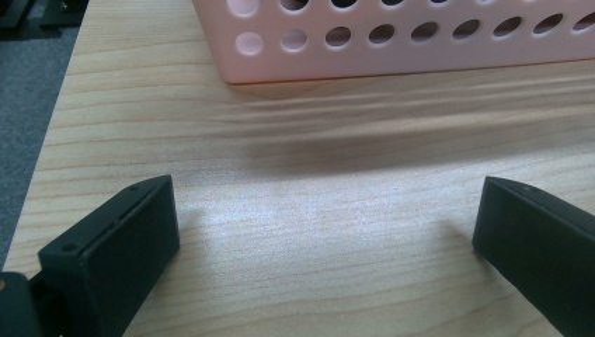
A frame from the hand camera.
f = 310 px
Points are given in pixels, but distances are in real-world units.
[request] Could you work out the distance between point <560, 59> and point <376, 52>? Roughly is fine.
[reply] 114mm
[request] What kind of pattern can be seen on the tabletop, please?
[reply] The tabletop has a light wood-grain pattern.
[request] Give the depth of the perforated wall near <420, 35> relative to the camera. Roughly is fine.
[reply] 157mm
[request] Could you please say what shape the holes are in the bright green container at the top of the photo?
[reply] The container is actually pink rather than green, and its holes are round.
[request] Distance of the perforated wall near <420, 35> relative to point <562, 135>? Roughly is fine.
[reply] 87mm
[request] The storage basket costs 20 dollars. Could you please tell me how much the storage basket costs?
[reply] 20 dollars
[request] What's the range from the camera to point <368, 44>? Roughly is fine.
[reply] 154mm
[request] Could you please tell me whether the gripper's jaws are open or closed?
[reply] The gripper's jaws are open, with a gap between them.
